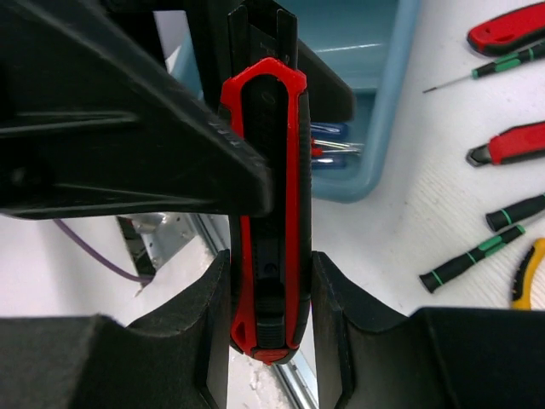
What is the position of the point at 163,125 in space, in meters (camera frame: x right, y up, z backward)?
(-0.027, 0.019, -0.079)

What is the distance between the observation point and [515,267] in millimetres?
293

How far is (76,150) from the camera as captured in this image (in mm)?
92

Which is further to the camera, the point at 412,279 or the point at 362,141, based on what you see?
the point at 362,141

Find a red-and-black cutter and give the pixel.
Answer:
(270, 217)

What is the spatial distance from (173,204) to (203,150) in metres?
0.020

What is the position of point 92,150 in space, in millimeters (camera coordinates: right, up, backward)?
(-50, 15, -90)

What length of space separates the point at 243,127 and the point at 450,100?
1.073 ft

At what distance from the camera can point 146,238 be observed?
50.1 centimetres

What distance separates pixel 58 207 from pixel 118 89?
4.2 centimetres

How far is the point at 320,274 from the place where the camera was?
11.1 cm

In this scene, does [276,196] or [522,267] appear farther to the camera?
[522,267]

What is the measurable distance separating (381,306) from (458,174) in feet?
0.984

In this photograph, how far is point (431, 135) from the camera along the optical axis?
356 mm

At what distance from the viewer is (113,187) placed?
3.74 inches

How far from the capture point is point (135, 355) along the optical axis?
45 mm

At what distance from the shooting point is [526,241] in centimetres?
29.4

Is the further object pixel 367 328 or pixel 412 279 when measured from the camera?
pixel 412 279
